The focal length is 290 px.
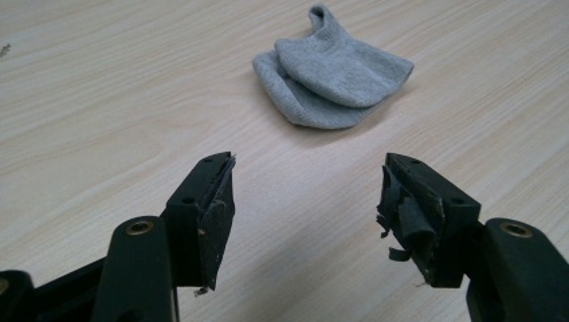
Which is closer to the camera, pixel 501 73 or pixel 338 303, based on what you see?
pixel 338 303

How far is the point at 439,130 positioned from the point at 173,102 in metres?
0.161

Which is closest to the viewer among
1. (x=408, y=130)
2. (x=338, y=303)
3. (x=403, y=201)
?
(x=403, y=201)

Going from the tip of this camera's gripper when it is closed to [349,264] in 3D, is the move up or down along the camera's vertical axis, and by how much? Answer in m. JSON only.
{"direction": "down", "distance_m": 0.039}

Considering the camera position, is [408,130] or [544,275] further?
[408,130]

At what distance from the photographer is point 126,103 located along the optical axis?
181 mm

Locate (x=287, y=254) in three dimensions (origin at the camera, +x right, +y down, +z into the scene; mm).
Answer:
(1, 42, 132)

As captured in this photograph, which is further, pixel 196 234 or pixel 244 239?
pixel 244 239

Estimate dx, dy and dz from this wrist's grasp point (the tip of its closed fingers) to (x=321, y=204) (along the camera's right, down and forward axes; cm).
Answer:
(0.9, 1.4, 3.1)

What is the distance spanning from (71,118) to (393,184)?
0.613 ft

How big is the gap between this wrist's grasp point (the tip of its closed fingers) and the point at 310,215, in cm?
3.4

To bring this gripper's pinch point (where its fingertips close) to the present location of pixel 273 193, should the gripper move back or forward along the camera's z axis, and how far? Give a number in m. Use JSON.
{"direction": "forward", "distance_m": 0.034}

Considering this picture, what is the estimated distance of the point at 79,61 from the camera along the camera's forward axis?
0.668 feet

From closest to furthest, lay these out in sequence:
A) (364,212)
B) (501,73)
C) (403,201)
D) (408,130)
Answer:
(403,201), (364,212), (408,130), (501,73)

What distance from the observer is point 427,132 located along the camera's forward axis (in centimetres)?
16.8

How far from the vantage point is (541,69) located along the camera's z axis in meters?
0.195

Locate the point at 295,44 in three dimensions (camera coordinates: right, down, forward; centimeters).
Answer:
(0.7, -7.2, 17.9)

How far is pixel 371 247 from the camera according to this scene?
0.133 metres

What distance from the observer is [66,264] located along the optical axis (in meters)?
0.130

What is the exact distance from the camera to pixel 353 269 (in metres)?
0.128

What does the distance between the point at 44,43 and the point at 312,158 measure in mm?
218

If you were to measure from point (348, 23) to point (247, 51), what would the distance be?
3.24 inches

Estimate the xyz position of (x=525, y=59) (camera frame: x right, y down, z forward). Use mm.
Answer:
(167, -71, 200)

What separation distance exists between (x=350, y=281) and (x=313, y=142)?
7.4 centimetres

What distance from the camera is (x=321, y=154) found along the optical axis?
0.525ft

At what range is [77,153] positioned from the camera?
0.531 ft

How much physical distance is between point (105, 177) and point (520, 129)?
9.22 inches
